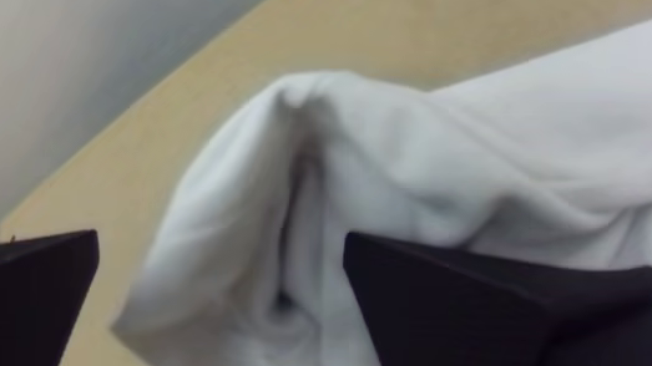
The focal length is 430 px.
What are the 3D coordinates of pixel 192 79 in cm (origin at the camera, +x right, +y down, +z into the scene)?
(-6.9, -5.4, 21.2)

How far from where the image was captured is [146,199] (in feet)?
0.63

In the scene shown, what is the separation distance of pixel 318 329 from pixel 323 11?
13.9cm

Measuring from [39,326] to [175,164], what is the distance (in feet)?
0.44

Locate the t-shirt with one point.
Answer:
(423,164)

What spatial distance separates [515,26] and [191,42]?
0.29 meters

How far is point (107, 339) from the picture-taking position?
0.551 feet

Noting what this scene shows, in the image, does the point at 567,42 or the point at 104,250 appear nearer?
the point at 567,42

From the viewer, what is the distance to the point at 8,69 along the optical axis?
286mm

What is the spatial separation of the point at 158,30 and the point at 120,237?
21.4 centimetres

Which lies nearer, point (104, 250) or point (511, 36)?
point (511, 36)

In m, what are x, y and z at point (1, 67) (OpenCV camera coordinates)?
(-0.275, -0.096, 0.282)

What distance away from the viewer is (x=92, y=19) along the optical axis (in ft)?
0.96

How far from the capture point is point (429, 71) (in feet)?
0.51

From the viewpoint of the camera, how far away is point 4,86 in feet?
0.97

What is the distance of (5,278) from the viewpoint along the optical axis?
55mm

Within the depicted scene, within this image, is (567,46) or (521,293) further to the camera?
(567,46)

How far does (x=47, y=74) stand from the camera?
0.31m
